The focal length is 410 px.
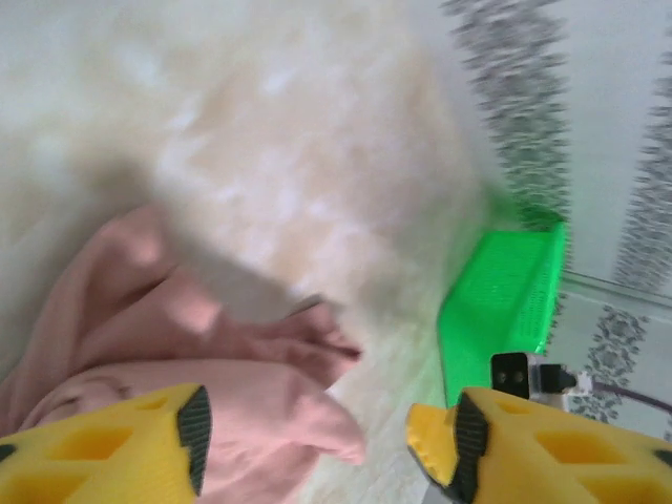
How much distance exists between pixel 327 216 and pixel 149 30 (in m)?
0.16

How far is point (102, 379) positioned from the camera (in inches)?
6.05

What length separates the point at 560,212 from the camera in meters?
0.56

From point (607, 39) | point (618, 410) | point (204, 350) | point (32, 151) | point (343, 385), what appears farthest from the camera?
point (618, 410)

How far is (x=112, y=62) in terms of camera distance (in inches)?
6.45

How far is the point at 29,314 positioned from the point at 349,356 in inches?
8.57

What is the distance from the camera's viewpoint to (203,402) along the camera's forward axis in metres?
0.09

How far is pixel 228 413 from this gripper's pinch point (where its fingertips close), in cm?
11.2

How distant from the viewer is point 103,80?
16.3 centimetres

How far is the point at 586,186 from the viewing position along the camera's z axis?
0.46m

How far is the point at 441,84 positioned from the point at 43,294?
351 mm

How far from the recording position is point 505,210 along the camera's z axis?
2.019 ft

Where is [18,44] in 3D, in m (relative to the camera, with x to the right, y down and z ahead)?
(-0.106, -0.072, 0.140)

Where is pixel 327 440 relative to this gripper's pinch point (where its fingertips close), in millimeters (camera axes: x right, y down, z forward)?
(-2, 79, 159)

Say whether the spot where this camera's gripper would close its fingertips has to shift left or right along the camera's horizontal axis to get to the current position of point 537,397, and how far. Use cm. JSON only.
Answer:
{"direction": "right", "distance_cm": 16.4}

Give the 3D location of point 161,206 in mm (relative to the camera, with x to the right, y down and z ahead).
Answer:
(-80, -24, 197)

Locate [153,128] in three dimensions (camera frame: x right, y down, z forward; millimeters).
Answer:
(-79, -57, 184)

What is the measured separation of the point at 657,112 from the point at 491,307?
0.26 meters

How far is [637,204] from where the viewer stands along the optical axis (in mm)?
456

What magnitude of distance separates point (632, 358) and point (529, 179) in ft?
1.53

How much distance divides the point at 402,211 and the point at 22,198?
0.30 meters

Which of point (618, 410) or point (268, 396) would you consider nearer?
point (268, 396)

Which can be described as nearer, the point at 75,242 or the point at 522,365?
the point at 75,242

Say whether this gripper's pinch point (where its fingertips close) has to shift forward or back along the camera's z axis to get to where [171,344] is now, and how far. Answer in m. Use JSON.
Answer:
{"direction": "forward", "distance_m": 0.090}

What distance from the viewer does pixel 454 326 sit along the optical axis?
53.0 centimetres

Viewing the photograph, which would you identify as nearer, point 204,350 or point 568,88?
point 204,350

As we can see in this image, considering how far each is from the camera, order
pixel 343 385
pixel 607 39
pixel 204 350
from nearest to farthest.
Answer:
pixel 204 350, pixel 607 39, pixel 343 385
